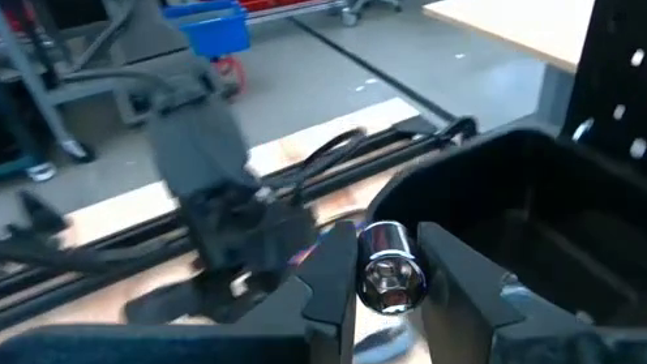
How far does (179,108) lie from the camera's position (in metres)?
0.264

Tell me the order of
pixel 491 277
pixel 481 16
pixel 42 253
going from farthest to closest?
1. pixel 481 16
2. pixel 42 253
3. pixel 491 277

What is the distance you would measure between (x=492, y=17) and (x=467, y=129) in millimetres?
676

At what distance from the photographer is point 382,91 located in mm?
2458

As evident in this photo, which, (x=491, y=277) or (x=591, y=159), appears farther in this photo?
(x=591, y=159)

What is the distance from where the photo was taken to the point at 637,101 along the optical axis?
6.49 inches

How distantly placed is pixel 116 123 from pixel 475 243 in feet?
8.492

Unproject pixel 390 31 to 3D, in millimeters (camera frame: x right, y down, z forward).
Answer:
(521, -1160, 3167)

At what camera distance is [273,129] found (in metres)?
2.282

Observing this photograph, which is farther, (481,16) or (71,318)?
(481,16)

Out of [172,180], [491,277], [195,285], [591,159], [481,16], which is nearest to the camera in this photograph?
[491,277]

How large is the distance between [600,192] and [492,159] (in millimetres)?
49

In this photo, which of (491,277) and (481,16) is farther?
(481,16)

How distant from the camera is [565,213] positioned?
20.2cm

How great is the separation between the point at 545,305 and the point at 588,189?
0.154 metres

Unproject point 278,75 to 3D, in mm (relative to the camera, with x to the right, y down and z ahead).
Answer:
(-297, -717, 2799)

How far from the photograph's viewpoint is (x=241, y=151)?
27.7 centimetres

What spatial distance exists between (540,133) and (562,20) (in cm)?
112.6

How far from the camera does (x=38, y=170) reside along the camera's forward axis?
207.1 cm

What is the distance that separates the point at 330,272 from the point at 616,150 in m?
0.172

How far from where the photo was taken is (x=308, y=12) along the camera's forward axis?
3.682m

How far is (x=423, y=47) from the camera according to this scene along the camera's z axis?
9.463ft

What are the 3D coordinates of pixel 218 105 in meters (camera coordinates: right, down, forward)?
(-0.067, -0.050, 0.273)
